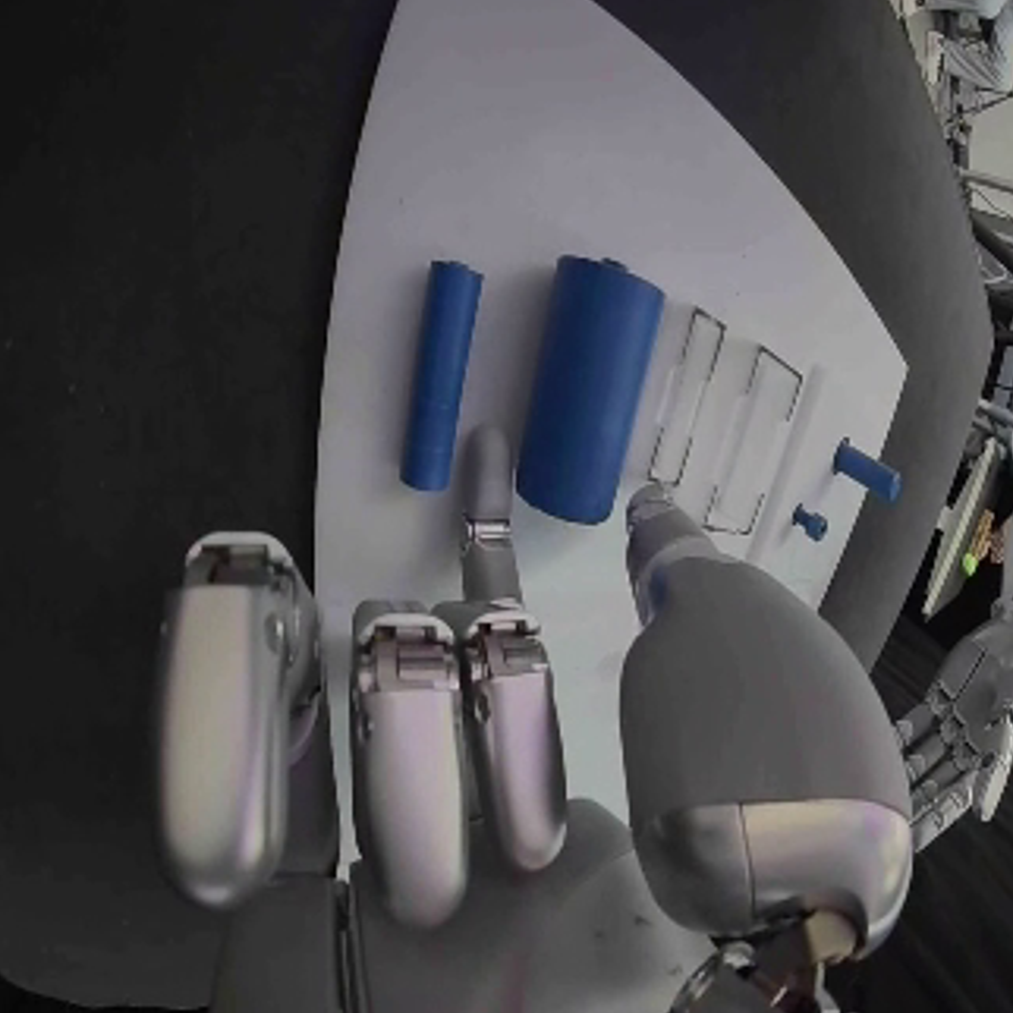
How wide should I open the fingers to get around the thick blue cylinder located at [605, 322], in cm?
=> Around 2.9 cm, I'd say.
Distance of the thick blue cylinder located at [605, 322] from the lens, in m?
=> Approximately 0.105 m.
